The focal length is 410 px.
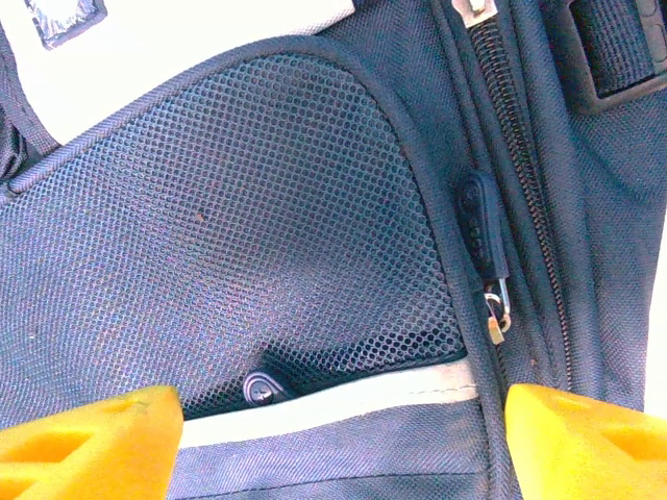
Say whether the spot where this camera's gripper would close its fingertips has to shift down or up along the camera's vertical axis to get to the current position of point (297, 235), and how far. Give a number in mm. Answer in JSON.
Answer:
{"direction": "up", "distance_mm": 40}

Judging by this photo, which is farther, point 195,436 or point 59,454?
point 195,436

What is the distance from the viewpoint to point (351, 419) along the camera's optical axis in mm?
117

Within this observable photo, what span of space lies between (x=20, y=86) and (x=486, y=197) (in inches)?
5.81

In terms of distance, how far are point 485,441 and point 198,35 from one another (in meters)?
0.137

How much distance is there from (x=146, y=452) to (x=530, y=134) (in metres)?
0.118

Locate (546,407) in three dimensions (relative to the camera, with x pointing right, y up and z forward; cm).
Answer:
(4.0, -2.9, 7.6)

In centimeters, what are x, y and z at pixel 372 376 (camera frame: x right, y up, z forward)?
(1.0, -3.4, 11.4)

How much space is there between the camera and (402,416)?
0.113 meters

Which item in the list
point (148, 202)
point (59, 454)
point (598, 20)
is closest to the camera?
point (59, 454)

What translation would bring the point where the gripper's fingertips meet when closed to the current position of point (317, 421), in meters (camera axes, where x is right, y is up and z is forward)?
(-0.007, -0.015, 0.028)

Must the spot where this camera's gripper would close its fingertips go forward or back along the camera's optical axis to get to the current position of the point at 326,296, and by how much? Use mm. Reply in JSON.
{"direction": "forward", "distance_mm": 22}

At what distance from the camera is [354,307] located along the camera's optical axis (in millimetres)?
113

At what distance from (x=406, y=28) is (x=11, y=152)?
14.0cm

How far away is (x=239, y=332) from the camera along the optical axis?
12.6 cm

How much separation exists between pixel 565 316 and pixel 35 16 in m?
0.182

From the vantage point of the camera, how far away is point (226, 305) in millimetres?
126

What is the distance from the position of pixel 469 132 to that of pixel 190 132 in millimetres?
78

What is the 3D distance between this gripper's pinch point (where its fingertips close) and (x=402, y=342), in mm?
26

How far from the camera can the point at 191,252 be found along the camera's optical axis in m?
0.125

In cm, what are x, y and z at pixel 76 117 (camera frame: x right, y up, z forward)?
(-8.2, 4.3, 12.8)

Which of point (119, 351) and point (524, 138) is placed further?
point (119, 351)

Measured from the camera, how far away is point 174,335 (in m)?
0.134

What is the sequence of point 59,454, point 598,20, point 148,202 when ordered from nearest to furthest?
point 59,454
point 598,20
point 148,202

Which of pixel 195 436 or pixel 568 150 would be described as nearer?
pixel 568 150

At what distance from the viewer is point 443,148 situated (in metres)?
0.110

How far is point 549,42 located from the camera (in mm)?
103
